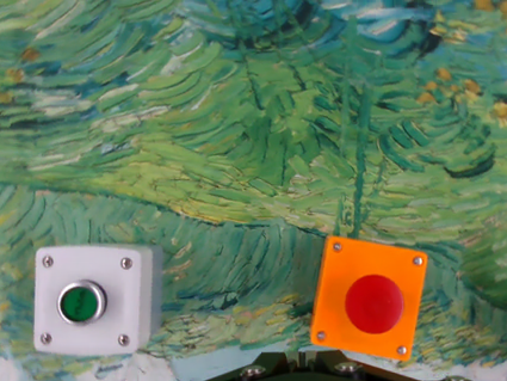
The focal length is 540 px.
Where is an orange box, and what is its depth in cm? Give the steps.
Pixel: (371, 301)
Edge pixels: (358, 352), (378, 246)
Apparent size = sqrt((378 - 358)^2 + (352 - 246)^2) = 108 px
True size ≈ 7.7 cm
Depth = focal length * true size / apparent size = 540 * 7.7 / 108 = 38.5 cm
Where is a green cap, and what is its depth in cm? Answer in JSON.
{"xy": [82, 303], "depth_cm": 36.0}
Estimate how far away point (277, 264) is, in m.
0.45
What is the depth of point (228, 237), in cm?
44.4
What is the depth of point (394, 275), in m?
0.38
